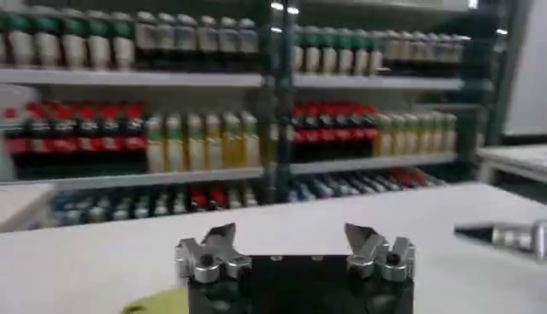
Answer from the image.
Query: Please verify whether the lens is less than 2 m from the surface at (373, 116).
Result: yes
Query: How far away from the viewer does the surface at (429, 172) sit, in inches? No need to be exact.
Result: around 61 in
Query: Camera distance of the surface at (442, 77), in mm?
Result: around 1349 mm
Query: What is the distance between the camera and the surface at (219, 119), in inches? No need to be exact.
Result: around 46 in
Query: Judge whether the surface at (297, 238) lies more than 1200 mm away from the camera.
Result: no
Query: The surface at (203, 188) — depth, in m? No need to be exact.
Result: around 1.22 m
